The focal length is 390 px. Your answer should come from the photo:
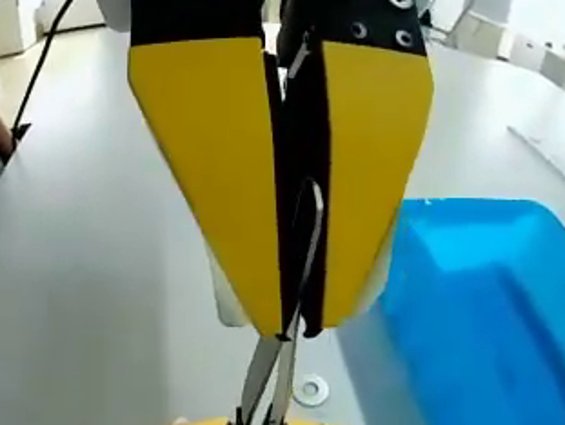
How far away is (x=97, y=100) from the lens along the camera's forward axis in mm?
370

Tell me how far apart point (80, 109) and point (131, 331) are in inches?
11.13

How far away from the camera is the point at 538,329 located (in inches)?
7.30

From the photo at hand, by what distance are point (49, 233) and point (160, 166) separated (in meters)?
0.098

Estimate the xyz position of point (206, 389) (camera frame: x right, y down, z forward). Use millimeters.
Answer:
(-32, 74, 147)

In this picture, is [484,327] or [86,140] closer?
[484,327]

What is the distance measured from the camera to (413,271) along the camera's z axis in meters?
0.159

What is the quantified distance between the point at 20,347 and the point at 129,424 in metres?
0.070

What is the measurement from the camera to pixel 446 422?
13.0cm

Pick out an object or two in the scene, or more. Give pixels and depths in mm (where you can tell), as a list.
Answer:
- washer (309, 389): 152 mm
- tweezers (271, 378)

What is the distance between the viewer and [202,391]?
0.480ft

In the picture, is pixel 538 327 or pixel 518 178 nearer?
pixel 538 327

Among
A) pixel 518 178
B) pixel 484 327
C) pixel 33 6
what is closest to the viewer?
pixel 484 327

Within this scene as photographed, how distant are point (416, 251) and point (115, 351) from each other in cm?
14.0

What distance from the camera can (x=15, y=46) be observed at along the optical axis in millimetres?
3051

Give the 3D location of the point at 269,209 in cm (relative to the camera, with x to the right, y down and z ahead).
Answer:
(-0.2, 0.0, 5.6)

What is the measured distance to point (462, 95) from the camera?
0.523 m

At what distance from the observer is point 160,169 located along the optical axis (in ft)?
0.889
